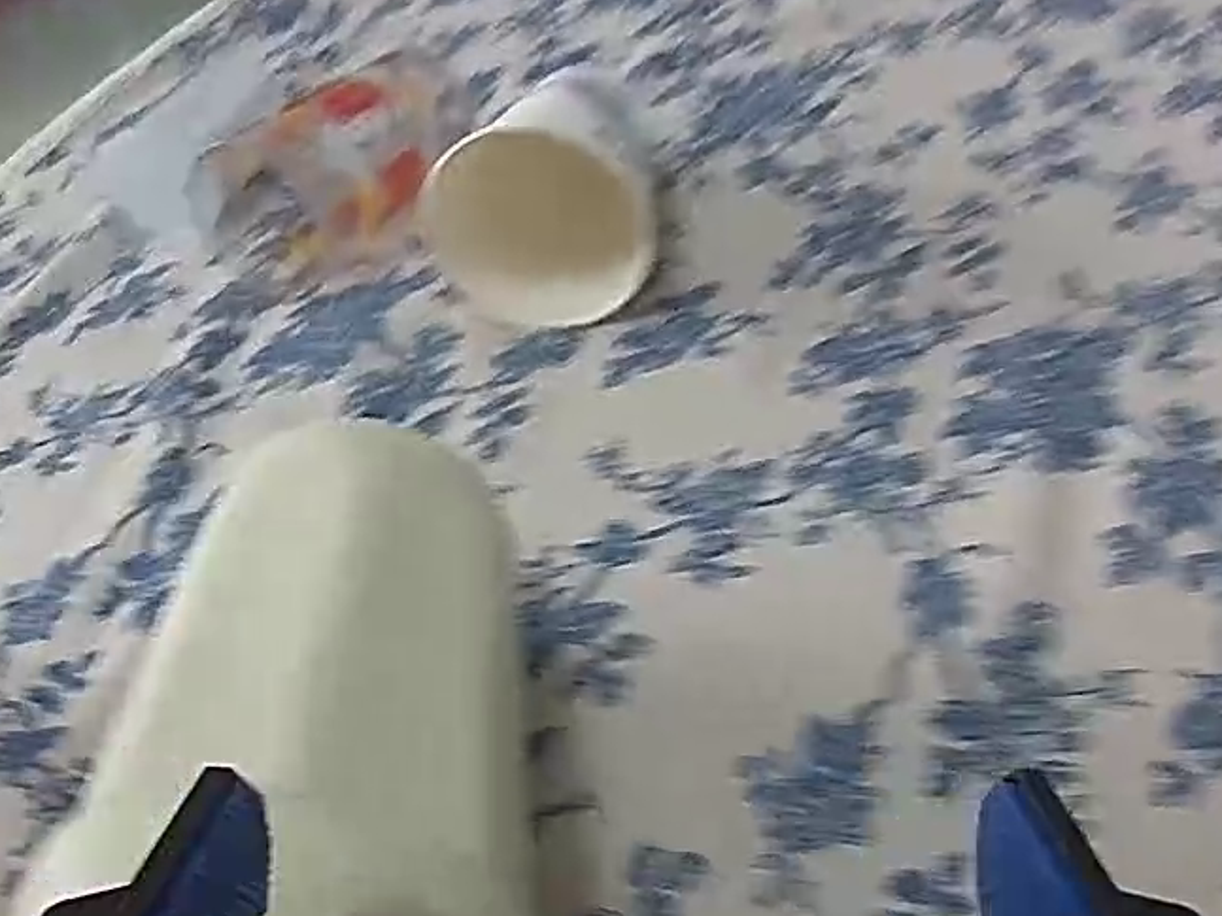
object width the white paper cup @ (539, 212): 7.7 centimeters
